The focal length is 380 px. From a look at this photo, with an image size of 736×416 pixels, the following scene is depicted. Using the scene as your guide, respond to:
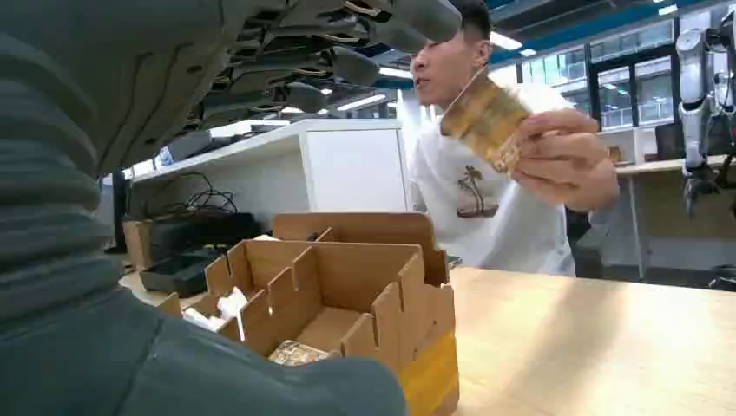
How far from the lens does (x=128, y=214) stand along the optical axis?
3.727 feet

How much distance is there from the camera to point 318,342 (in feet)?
0.82

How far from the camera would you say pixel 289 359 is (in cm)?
23.6

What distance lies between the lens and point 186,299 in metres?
0.63

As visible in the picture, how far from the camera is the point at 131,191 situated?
1155 mm

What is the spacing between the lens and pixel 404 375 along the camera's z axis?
20.7 centimetres
